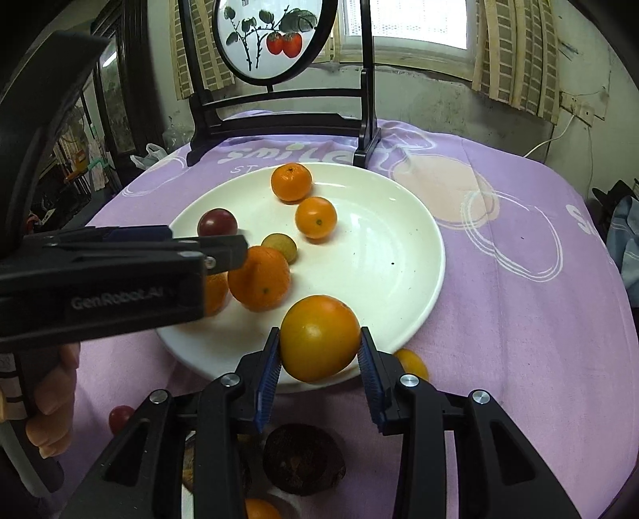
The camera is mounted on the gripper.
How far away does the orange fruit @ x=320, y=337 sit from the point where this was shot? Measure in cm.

9.9

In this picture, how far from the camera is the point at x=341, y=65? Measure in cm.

70.6

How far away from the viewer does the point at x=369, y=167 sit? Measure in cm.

32.3

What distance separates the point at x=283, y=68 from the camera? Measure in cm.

28.2

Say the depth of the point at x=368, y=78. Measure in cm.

26.3

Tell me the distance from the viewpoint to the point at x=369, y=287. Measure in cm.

18.9

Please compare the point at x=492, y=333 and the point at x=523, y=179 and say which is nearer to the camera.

point at x=492, y=333

